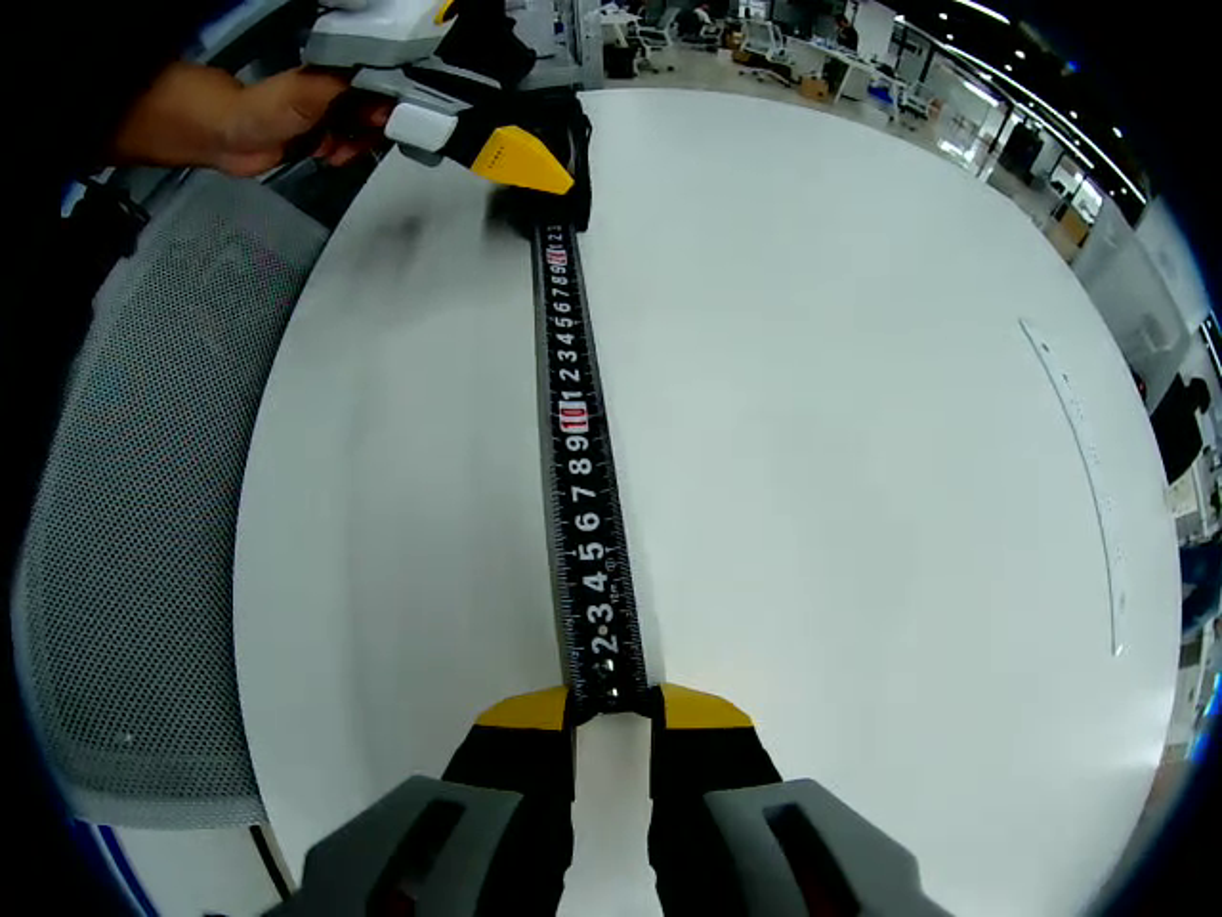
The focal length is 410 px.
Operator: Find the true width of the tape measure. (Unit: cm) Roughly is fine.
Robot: Width-wise, the tape measure comes in at 2 cm.
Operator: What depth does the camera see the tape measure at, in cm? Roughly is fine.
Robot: The tape measure sits 12 cm from the camera.
